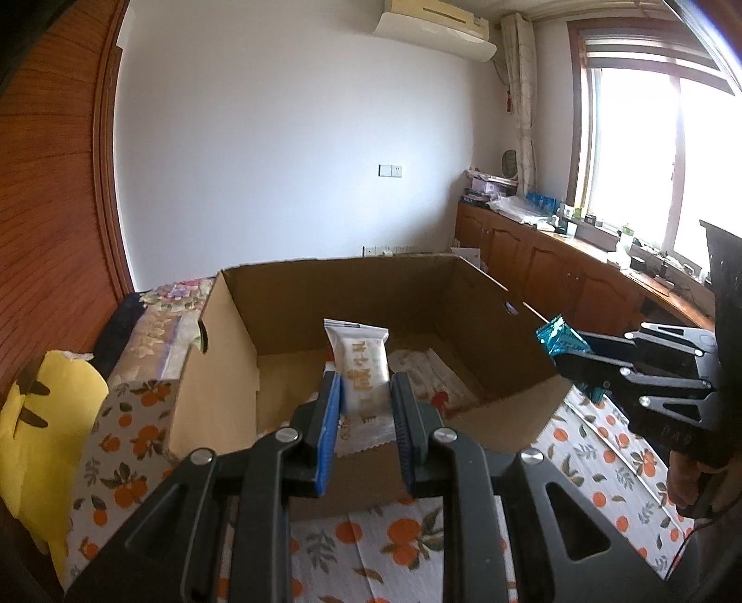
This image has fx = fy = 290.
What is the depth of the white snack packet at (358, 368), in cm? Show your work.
Actual size ≈ 2.4 cm
Edges: (335, 369), (388, 367)
Apparent size = √((388 − 335)² + (369 − 367)²) = 53 px
Depth = focal length × actual size ÷ apparent size = 290 × 2.4 ÷ 53 = 13.1 cm
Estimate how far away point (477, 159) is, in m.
1.911
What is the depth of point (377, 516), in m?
0.188
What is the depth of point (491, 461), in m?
0.070
